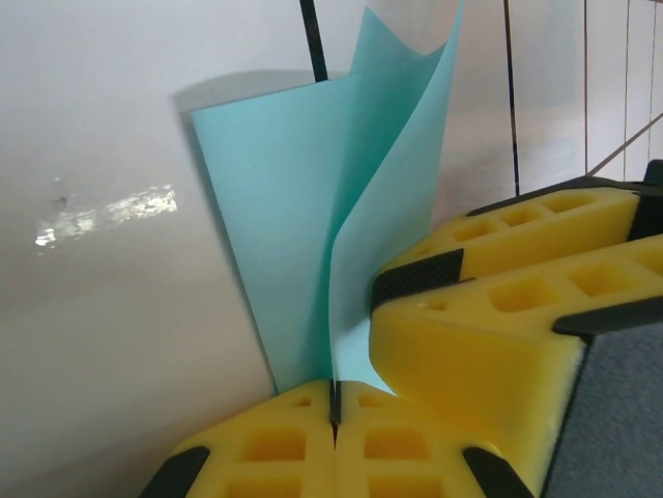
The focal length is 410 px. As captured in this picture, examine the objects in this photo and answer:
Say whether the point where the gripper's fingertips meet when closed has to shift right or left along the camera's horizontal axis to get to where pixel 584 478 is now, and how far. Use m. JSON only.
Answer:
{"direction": "right", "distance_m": 0.038}

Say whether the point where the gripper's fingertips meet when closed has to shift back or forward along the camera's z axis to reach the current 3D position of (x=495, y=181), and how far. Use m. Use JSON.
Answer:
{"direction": "forward", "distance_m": 0.058}

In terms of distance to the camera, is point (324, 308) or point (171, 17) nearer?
point (171, 17)

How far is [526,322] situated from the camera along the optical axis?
6.3cm

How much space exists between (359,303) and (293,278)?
1.9 centimetres

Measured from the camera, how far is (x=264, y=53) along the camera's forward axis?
7.7 cm

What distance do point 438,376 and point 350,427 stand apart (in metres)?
0.02

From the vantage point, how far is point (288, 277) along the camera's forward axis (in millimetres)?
86

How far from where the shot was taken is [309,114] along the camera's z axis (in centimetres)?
8.4

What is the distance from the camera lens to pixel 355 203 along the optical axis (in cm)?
9.4

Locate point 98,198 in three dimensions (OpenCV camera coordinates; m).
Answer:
(-0.034, -0.008, 0.060)

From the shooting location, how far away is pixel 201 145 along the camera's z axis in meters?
0.07

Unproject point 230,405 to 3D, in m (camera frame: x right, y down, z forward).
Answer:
(-0.019, 0.030, 0.079)

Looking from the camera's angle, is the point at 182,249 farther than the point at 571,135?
No

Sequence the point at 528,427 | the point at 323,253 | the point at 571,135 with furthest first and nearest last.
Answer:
1. the point at 571,135
2. the point at 323,253
3. the point at 528,427

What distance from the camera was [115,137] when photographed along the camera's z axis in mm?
61

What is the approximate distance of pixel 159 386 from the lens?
6.9 cm

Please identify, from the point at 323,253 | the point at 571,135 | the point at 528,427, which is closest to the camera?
the point at 528,427

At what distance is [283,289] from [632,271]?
63mm

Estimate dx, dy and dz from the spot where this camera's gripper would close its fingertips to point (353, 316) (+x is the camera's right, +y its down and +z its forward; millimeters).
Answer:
(4, -19, 3)

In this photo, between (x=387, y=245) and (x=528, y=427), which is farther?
(x=387, y=245)

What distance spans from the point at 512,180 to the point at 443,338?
0.11 m

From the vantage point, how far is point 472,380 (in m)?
0.07

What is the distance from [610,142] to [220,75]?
0.29 m

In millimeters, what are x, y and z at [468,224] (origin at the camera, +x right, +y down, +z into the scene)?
(37, -7, 109)

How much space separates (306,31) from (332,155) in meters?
0.03

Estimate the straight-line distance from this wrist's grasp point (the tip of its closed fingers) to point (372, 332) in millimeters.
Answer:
20
